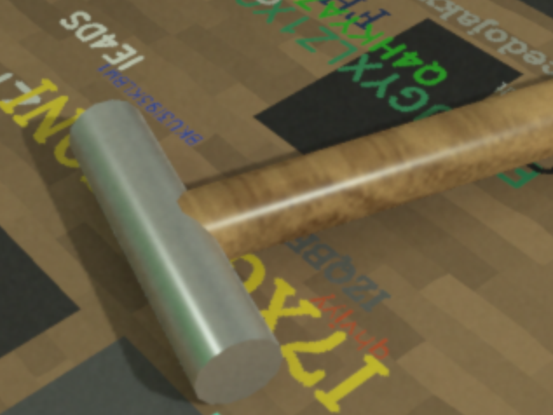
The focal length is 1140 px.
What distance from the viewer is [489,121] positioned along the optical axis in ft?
1.230

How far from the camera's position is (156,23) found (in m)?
0.450

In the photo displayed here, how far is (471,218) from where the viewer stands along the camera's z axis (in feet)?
1.243

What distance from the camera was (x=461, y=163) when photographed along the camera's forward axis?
370 mm

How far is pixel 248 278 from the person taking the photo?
1.171 ft

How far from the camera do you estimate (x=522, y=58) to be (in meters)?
0.439
